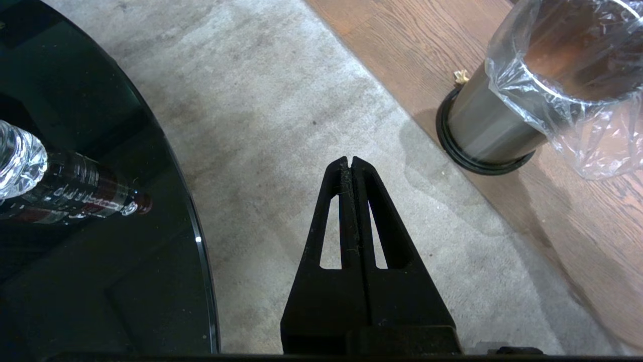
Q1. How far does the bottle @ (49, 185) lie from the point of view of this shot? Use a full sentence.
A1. The distance from the camera to the bottle @ (49, 185) comes out to 29.7cm.

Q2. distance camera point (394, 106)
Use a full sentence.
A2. Measured from the camera, point (394, 106) is 78.9cm away.

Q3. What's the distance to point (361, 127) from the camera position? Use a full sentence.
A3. Point (361, 127) is at a depth of 77.8cm.

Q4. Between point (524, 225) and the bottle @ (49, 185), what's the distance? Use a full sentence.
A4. The distance separating point (524, 225) and the bottle @ (49, 185) is roughly 81.6cm.

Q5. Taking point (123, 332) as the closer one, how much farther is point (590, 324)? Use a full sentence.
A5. The camera's distance to point (590, 324) is greater than its distance to point (123, 332) by 40.1cm.

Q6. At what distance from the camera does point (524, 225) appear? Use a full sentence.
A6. Relative to the camera, point (524, 225) sits at a depth of 71.5cm.

